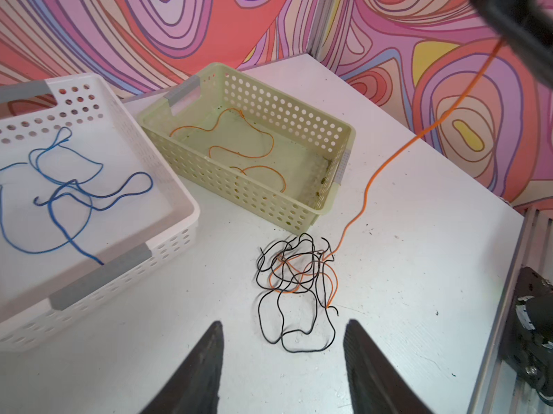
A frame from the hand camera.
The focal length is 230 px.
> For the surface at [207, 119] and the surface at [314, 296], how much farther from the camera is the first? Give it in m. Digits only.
0.142
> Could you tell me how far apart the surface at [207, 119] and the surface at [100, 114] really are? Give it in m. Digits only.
0.172
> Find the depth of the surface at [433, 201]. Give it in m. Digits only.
0.478
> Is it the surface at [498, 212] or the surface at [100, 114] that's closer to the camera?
surface at [100, 114]
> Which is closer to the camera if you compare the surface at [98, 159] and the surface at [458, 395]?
surface at [458, 395]
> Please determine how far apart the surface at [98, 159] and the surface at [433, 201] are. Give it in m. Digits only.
0.622
